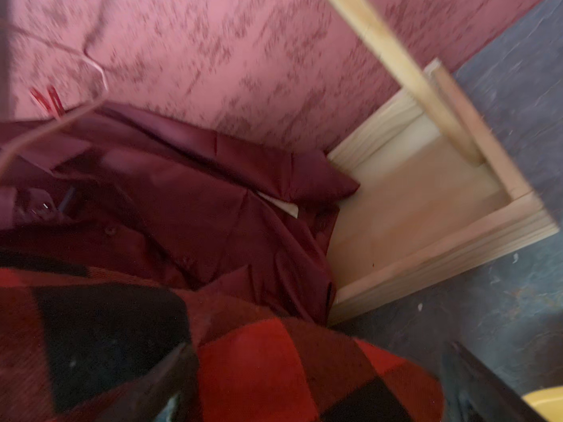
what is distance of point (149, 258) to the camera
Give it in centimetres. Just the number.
36.6

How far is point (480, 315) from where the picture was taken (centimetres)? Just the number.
23.4

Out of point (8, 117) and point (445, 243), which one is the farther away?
point (8, 117)

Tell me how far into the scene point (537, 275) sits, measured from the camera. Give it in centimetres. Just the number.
20.8

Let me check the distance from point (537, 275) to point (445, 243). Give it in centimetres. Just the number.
7.8

